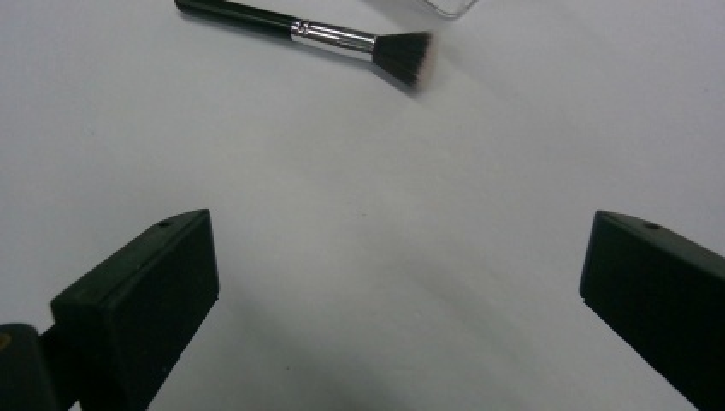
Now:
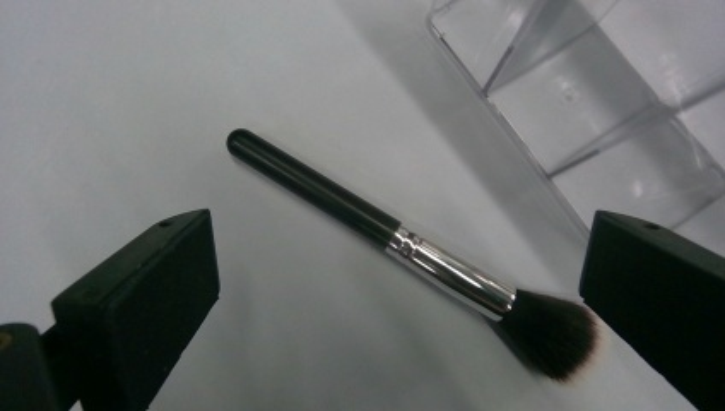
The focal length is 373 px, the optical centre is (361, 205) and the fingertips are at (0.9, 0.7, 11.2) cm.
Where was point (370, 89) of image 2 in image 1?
out of view
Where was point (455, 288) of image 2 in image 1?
[338, 45]
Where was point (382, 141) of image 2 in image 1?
out of view
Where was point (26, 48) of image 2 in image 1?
out of view
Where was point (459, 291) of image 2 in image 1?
[341, 46]
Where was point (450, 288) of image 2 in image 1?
[335, 47]
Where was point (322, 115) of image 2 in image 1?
out of view
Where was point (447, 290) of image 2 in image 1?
[334, 50]
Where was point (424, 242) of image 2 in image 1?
[312, 24]
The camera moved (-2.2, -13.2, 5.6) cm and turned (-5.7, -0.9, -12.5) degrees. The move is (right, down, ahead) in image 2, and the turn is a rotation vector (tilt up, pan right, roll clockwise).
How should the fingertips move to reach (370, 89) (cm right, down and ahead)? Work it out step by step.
In image 1: out of view, so can't triangulate
Depth by eye ~ 15.3 cm
Right of the camera = (x - centre x) * depth / focal length = (370 - 361) * 15.3 / 373 = 0.4 cm
Down from the camera = (y - centre y) * depth / focal length = (89 - 205) * 15.3 / 373 = -4.8 cm
Offset = (right, down, depth) - fingertips = (0.4, -4.8, 15.3) - (0.9, 0.7, 11.2) = (-0.5, -5.5, 4.1) cm
If I closed now, would that point be between the fingertips? no
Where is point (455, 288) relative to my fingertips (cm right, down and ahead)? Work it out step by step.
In image 1: (338, 45)
Lens distortion: small
With the camera's turn undone = (338, 45) rotated by (5.7, 0.9, 12.5) degrees = (384, -1)
Parallax in y = -1 - 288 = -289 px
Pixels from centre = -1 - 205 = -206 px
Depth = (focal length * move down - pixels from centre * move ahead) / parallax = (373 * (-13.2) - (-206) * 5.6) / (-289) = (-4923.6 - (-1153.6)) / (-289) = -3770 / (-289) = 13.0 cm
Right of the camera = (x - centre x) * depth / focal length = (455 - 361) * 13.0 / 373 = 3.3 cm
Down from the camera = (y - centre y) * depth / focal length = (288 - 205) * 13.0 / 373 = 2.9 cm
Offset = (right, down, depth) - fingertips = (3.3, 2.9, 13.0) - (0.9, 0.7, 11.2) = (2.4, 2.2, 1.8) cm
If I closed now, would that point be between the fingertips? no
